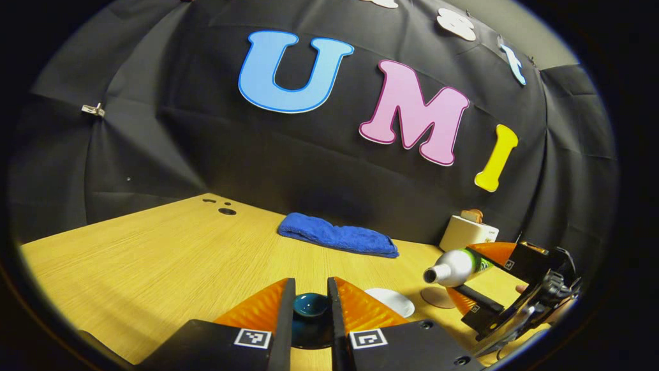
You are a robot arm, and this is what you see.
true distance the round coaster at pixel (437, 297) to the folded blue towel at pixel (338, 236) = 13 in
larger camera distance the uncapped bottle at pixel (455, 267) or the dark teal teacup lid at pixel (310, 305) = the uncapped bottle
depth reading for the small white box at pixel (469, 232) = 22 in
